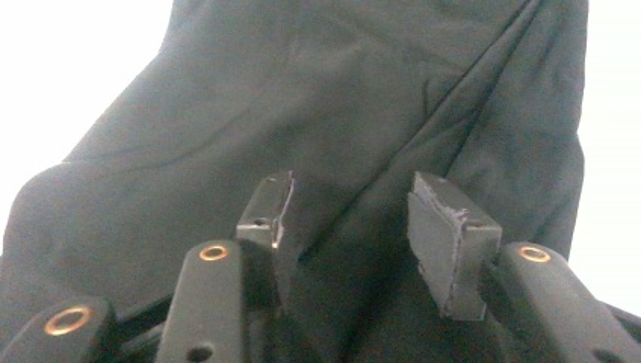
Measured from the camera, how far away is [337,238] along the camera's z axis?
4.15 inches

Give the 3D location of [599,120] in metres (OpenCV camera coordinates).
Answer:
(0.094, -0.020, 0.109)

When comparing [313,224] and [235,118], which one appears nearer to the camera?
[313,224]

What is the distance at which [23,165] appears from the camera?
0.529ft

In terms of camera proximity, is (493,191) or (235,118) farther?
(235,118)

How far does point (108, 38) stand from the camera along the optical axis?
179 mm

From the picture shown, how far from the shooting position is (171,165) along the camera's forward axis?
0.13 metres

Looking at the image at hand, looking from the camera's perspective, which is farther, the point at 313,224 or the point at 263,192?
the point at 313,224

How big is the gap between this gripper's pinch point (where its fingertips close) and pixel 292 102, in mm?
43

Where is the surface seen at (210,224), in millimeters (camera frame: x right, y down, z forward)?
(-38, 15, 116)

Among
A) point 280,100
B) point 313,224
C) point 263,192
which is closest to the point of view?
point 263,192

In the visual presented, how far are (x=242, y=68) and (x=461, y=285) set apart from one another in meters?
0.12

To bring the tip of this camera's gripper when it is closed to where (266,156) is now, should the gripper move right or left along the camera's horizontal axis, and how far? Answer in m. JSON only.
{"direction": "left", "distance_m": 0.028}

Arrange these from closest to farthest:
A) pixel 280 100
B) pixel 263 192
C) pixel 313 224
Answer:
pixel 263 192
pixel 313 224
pixel 280 100

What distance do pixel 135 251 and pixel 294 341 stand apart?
67 millimetres

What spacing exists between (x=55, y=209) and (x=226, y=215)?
0.251 ft

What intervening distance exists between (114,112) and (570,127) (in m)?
0.18

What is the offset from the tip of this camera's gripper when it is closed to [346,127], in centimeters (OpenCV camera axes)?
(0.1, -2.6, 0.6)

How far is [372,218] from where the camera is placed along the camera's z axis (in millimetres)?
104

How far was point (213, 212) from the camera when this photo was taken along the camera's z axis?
11.7 centimetres

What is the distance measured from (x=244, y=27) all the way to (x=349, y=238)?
0.10 m

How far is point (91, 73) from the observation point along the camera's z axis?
0.569 ft

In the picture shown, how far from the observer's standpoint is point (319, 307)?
0.10 meters

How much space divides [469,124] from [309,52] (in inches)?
2.75

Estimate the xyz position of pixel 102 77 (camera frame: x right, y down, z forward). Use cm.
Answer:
(-11.4, -5.4, 17.1)

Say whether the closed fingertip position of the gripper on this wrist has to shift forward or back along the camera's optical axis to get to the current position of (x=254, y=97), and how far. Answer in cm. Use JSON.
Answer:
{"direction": "forward", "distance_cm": 2.3}

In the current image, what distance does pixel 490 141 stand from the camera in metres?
0.11
